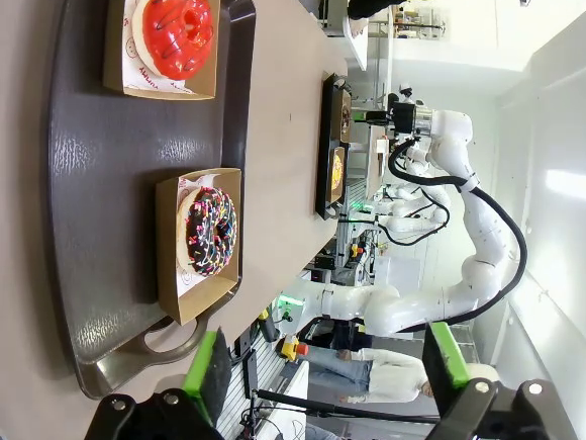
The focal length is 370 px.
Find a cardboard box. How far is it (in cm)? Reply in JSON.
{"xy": [180, 305], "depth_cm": 34.3}
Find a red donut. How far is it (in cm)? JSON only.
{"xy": [174, 32], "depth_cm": 25.2}
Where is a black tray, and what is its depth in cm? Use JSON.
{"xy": [117, 144], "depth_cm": 26.3}
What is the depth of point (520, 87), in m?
3.635
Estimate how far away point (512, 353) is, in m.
3.394
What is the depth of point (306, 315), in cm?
116.5
